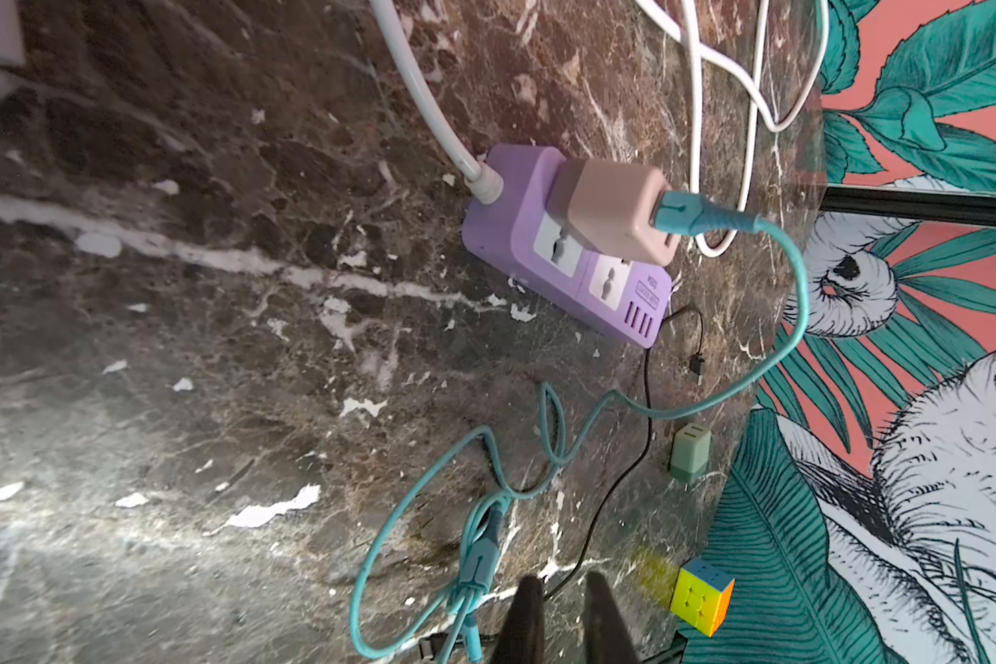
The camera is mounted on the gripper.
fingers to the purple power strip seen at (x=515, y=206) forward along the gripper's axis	12.9 centimetres
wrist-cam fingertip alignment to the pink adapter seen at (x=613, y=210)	right: 2.0 centimetres, then up: 4.9 centimetres
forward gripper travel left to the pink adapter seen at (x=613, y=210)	11.5 centimetres
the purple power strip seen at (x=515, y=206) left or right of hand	left
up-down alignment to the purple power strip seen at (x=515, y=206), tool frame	up: 4.7 centimetres
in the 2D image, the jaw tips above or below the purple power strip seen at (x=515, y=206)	below
